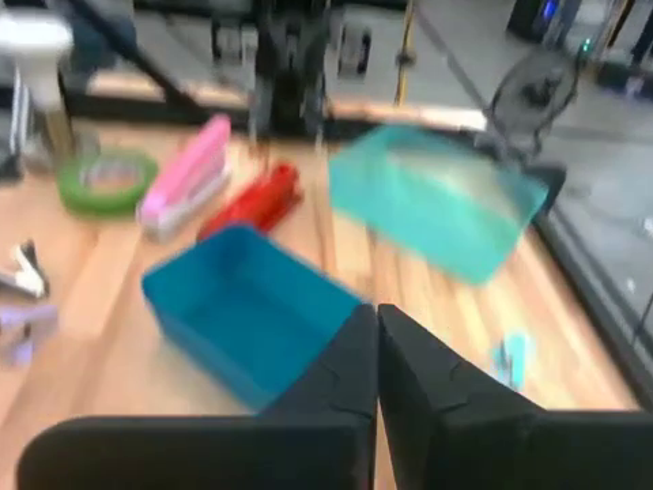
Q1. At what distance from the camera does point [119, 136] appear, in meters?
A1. 0.678 m from the camera.

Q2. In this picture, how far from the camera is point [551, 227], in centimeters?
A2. 61.0 cm from the camera.

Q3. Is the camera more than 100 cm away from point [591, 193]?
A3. Yes

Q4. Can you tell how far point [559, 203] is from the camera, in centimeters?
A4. Looks like 227.3 cm.

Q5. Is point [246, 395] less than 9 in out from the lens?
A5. No

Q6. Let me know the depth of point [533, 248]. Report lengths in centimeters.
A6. Approximately 59.6 cm.

